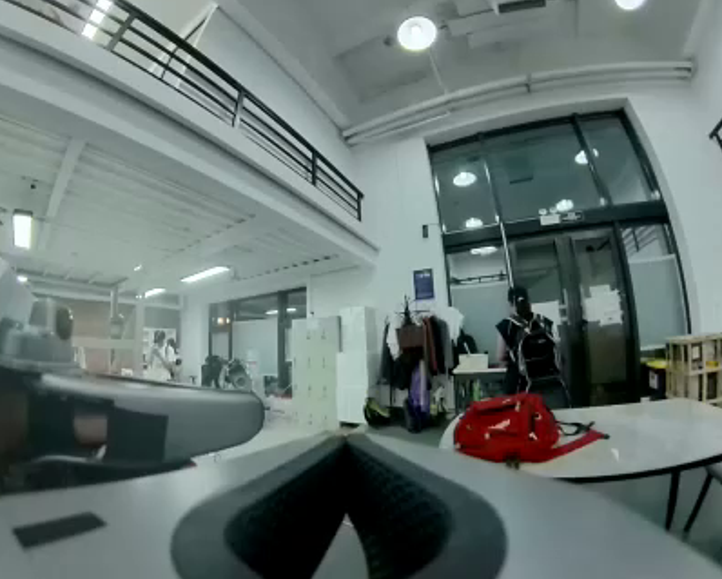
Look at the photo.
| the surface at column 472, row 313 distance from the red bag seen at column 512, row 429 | 3.04 meters. |
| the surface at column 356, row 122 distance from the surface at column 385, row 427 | 4.78 meters. |
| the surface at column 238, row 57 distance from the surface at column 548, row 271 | 4.78 meters. |
